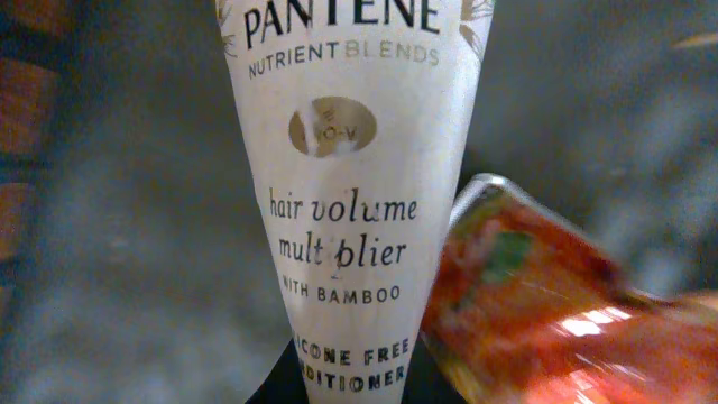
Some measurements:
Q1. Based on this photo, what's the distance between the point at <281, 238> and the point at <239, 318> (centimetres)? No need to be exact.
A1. They're about 9 cm apart.

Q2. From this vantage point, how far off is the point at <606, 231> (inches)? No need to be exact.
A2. Maybe 5 in.

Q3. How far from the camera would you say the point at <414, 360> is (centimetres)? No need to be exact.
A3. Somewhere near 7 cm.

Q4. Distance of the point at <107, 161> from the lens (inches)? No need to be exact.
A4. Depth: 5 in.

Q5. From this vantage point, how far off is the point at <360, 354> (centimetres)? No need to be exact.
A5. Estimated at 6 cm.

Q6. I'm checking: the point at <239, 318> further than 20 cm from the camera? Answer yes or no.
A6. No.

